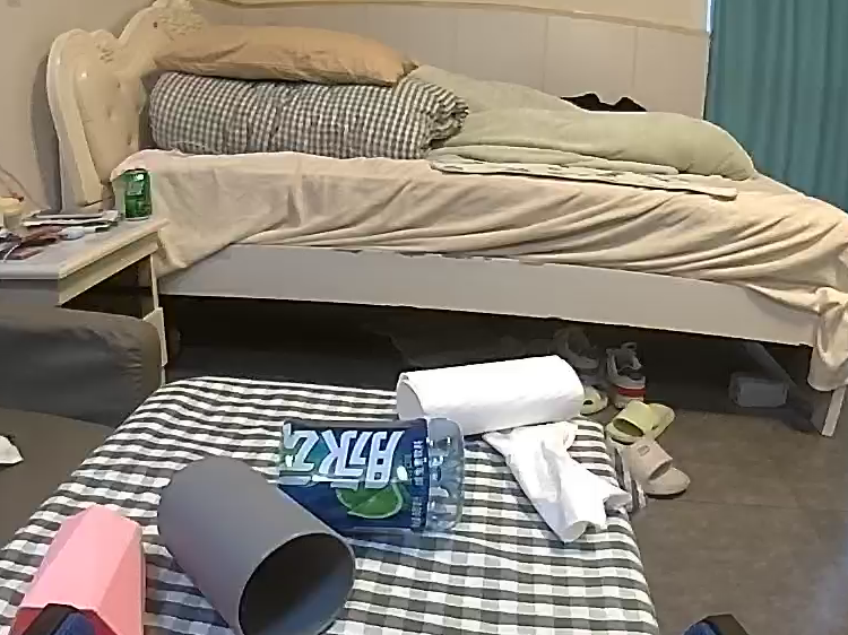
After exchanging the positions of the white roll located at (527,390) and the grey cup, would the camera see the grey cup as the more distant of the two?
yes
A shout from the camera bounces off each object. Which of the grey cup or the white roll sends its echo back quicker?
the grey cup
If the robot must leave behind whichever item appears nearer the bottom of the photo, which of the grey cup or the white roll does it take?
the white roll
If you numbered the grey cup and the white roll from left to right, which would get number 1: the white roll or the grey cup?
the grey cup
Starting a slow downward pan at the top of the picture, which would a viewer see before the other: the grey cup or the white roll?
the white roll
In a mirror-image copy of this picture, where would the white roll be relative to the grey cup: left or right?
left
